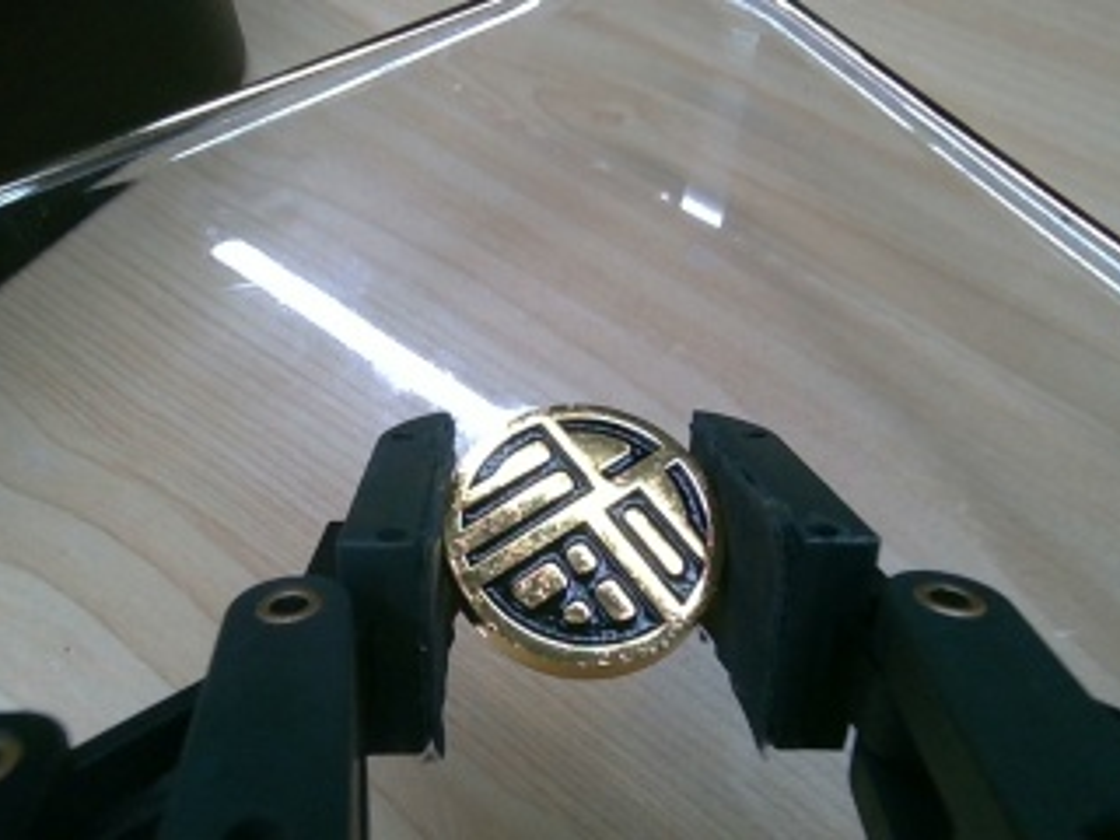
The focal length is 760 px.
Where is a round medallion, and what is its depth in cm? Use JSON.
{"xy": [582, 558], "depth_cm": 8.6}
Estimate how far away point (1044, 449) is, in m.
0.175
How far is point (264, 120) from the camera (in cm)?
21.9
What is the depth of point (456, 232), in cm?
20.1
